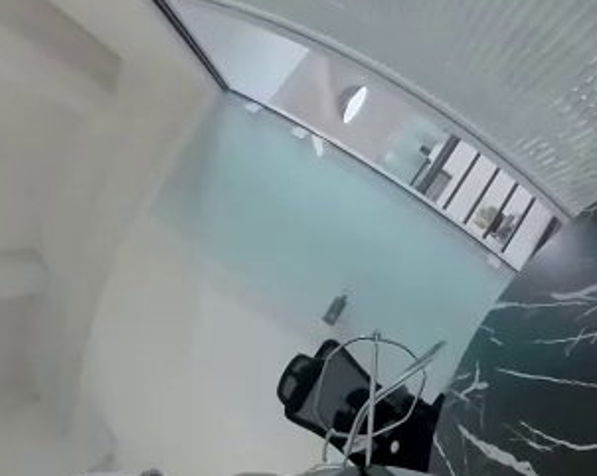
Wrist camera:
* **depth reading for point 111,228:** 2.1 m
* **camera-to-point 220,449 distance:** 1.8 m
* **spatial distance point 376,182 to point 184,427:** 2.1 m
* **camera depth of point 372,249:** 1.7 m
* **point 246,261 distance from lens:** 1.9 m
